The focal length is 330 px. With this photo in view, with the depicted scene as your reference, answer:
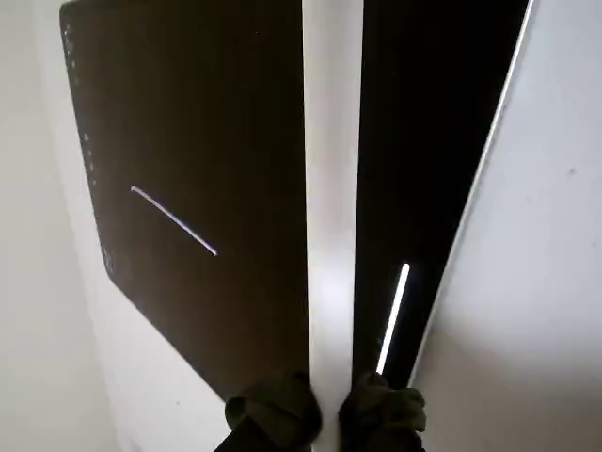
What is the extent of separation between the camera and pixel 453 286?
73mm

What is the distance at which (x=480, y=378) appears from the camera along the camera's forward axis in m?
0.075

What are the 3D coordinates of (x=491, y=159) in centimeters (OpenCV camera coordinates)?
(4.0, -1.6, 6.1)

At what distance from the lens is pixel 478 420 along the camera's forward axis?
0.256ft

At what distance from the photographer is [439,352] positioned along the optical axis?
3.14 inches

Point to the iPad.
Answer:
(208, 113)

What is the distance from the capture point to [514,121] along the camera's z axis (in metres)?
0.057

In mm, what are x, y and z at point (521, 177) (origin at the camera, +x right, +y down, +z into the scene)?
(44, -13, 59)

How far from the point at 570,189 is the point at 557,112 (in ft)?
0.043

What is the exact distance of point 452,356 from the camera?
0.078 meters

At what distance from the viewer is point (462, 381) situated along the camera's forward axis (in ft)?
0.256

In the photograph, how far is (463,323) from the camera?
74 millimetres

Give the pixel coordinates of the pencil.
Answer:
(333, 189)

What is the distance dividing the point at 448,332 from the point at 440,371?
0.012 meters
